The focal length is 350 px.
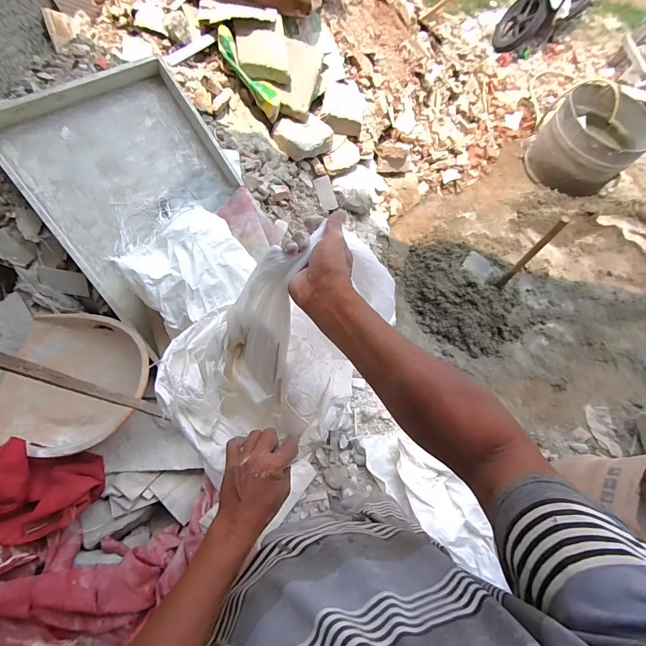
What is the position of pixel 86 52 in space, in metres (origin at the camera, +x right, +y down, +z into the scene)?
(-0.863, -0.985, 1.279)

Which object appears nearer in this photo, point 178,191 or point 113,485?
point 113,485

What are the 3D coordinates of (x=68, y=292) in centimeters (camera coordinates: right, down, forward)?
(-87.9, -10.6, 121.3)

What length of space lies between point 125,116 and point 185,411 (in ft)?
3.963

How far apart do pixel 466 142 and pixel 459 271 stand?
3.533ft

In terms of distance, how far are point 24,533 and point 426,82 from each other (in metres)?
2.735

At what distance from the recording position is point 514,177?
92.19 inches

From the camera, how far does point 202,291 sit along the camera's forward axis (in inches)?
41.89

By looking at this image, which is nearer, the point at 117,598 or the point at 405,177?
the point at 117,598

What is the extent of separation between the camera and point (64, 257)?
1167 mm

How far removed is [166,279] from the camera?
1.010m

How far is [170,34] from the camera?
1.385m

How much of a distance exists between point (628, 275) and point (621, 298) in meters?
0.245

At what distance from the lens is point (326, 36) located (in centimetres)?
161.5

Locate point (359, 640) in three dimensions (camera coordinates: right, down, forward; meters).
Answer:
(0.027, 0.233, 0.258)

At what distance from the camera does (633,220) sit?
2168mm

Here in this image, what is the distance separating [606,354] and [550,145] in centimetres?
134.1

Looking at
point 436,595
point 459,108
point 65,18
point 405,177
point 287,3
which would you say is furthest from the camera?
point 459,108

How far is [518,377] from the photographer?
5.564ft

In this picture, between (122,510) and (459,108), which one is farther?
(459,108)

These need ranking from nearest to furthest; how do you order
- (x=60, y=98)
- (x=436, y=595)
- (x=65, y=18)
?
1. (x=436, y=595)
2. (x=60, y=98)
3. (x=65, y=18)

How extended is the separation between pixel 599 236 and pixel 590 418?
1231 mm

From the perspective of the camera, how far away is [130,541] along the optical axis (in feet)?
3.603
